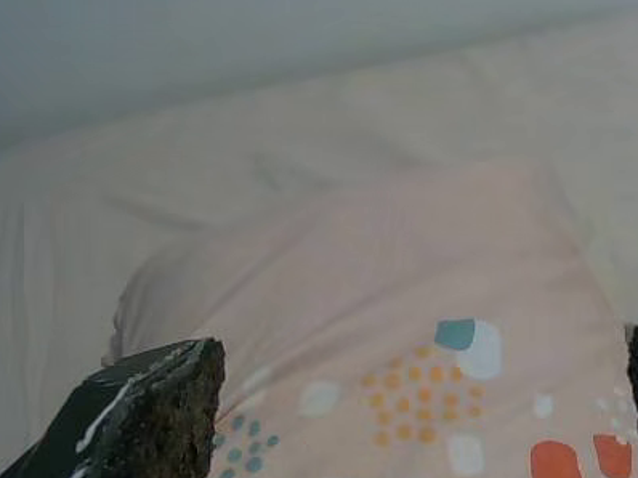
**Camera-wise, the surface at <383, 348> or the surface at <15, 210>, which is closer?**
The surface at <383, 348>

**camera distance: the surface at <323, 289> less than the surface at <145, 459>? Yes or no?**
No

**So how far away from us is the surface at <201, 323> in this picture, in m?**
0.384 m

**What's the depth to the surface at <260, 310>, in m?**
0.378 m

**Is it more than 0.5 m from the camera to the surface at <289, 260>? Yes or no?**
No

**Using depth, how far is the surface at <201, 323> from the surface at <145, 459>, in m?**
0.312 m

